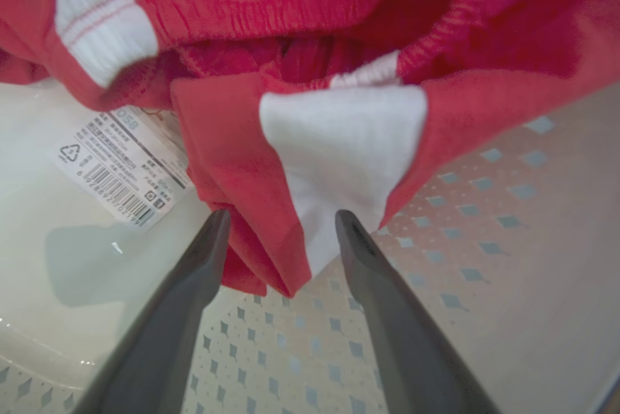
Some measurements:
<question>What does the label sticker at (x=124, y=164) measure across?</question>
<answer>6 centimeters</answer>
